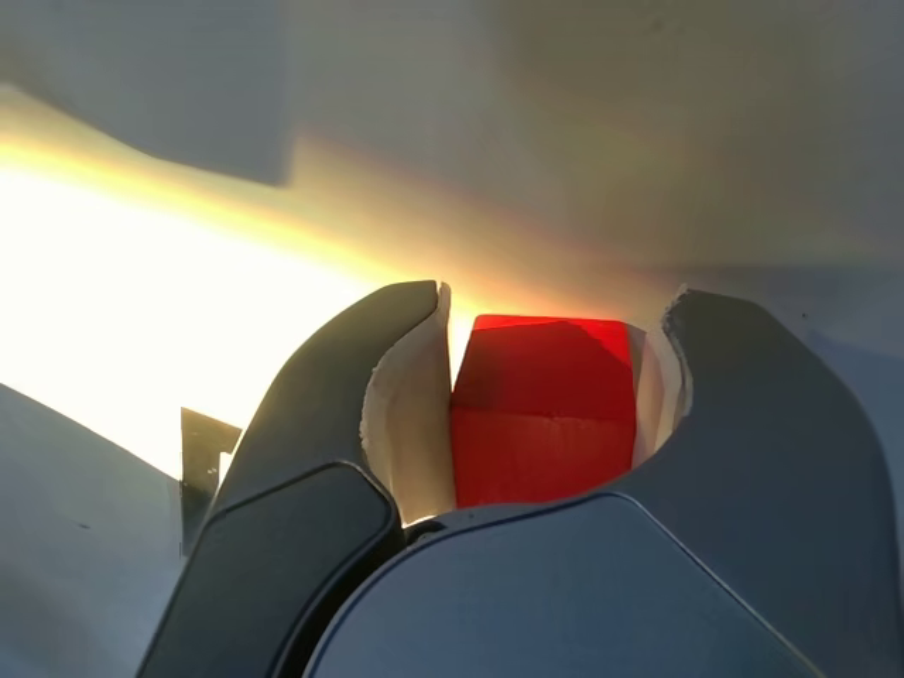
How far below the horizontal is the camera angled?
55 degrees.
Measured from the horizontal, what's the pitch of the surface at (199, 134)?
0 degrees.
